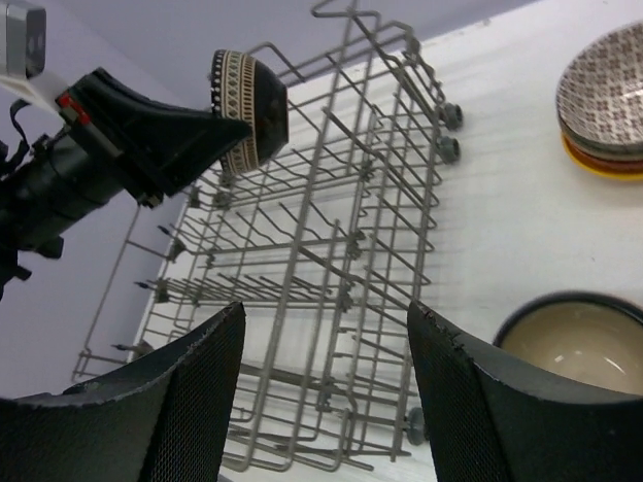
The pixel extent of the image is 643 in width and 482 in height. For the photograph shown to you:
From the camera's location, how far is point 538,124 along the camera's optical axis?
46.4cm

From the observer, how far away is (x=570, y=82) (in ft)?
1.157

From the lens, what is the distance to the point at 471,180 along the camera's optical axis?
1.609 ft

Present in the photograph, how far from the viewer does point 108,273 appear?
854mm

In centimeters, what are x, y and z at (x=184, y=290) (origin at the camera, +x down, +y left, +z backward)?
(8.9, 24.3, -72.6)

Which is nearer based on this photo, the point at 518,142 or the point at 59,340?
the point at 518,142

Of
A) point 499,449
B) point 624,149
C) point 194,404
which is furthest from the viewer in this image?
point 624,149

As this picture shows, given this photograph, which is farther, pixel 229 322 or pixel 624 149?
pixel 624 149

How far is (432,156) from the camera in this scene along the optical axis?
20.13 inches

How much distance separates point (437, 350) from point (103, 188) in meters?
0.295

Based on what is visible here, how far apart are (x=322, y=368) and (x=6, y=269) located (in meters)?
0.347

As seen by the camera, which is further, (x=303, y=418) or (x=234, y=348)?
(x=303, y=418)

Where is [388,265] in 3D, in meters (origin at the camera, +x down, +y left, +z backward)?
(0.030, -0.085, -0.507)

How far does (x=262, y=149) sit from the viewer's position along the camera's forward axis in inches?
14.00

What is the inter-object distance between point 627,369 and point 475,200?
0.232m

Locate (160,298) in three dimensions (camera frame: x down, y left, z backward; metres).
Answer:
(0.099, 0.279, -0.704)

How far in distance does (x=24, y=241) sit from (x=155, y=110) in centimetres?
14.9

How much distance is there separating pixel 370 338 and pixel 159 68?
78.5cm

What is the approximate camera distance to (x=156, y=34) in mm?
816

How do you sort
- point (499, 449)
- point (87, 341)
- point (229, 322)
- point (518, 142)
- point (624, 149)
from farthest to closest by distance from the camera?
point (87, 341) → point (518, 142) → point (624, 149) → point (229, 322) → point (499, 449)

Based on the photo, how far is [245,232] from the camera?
717 millimetres

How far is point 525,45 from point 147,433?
608 millimetres

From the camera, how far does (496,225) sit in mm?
450
